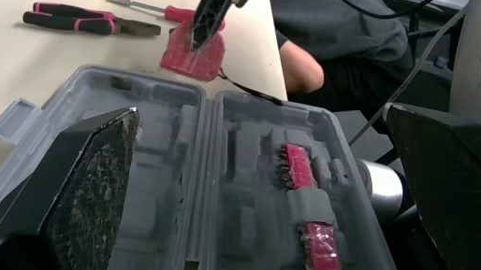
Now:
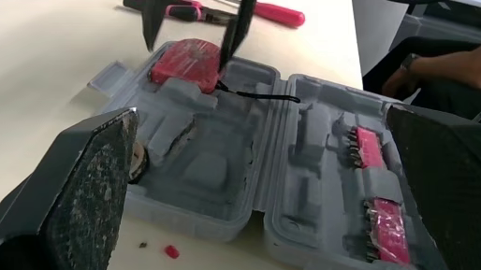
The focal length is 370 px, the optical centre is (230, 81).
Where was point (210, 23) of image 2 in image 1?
[125, 37]
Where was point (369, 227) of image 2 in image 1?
[304, 255]
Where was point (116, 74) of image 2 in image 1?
[20, 115]
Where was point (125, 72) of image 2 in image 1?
[32, 111]
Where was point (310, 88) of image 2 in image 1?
[237, 105]
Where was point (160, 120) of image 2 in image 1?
hidden
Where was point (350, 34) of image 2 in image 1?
[271, 35]
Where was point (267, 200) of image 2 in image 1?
[200, 246]
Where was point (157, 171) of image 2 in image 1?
hidden
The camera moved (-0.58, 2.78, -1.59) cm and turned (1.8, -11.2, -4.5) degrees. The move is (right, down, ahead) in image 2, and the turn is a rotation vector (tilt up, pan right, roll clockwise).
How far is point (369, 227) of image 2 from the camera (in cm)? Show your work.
In image 1: (304, 255)
Lens distortion: small
Corrected for the turn = (304, 255) rotated by (-1.8, 11.2, 4.5) degrees = (369, 289)
Disparity in y = 289 − 227 = 62 px
Pixels from centre = 289 − 81 = 208 px
Depth = (focal length × move down − pixels from centre × move ahead) / disparity = (370 × 2.78 − 208 × (-1.59)) / 62 = (1028.6 − (-330.72)) / 62 = 1359.32 / 62 = 21.9 cm
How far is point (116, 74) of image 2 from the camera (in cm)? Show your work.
In image 1: (20, 115)
Lens distortion: small
Corrected for the turn = (20, 115) rotated by (-1.8, 11.2, 4.5) degrees = (104, 111)
Disparity in y = 111 − 74 = 37 px
Pixels from centre = 111 − 81 = 30 px
Depth = (focal length × move down − pixels from centre × move ahead) / disparity = (370 × 2.78 − 30 × (-1.59)) / 37 = (1028.6 − (-47.7)) / 37 = 1076.3 / 37 = 29.1 cm
